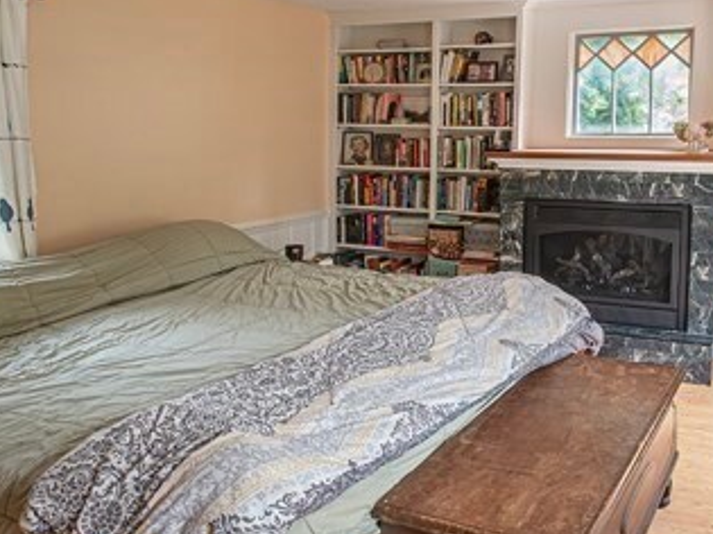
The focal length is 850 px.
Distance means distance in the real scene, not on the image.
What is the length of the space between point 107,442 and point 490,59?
4.28 m

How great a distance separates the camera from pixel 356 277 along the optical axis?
13.2 ft

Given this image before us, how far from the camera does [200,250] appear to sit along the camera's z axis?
425cm

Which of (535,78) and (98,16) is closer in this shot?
(98,16)

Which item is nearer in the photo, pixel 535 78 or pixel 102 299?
pixel 102 299

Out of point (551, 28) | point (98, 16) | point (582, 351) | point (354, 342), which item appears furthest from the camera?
point (551, 28)

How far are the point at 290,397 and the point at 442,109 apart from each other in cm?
378

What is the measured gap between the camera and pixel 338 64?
6.03m

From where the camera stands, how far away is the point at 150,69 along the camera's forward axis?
15.1ft

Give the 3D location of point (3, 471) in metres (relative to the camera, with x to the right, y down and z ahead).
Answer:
(-0.79, 0.47, 2.04)

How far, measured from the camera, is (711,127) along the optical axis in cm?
465

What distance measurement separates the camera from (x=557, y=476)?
2.06m

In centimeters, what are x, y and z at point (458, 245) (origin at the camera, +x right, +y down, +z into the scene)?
(68, -14, 558)

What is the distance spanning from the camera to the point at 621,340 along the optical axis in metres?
4.69

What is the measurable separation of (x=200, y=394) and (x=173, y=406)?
0.41 ft

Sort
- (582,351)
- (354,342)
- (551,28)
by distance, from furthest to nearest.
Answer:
1. (551,28)
2. (582,351)
3. (354,342)

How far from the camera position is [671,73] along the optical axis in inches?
195

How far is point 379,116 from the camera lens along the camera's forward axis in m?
5.96

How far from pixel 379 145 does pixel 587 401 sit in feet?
12.0

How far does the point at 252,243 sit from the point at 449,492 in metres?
2.84

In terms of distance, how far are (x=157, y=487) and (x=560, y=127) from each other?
4.14m

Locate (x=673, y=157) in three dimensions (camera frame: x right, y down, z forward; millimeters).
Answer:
(1717, -599, 4466)

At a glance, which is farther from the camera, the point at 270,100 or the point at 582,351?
the point at 270,100
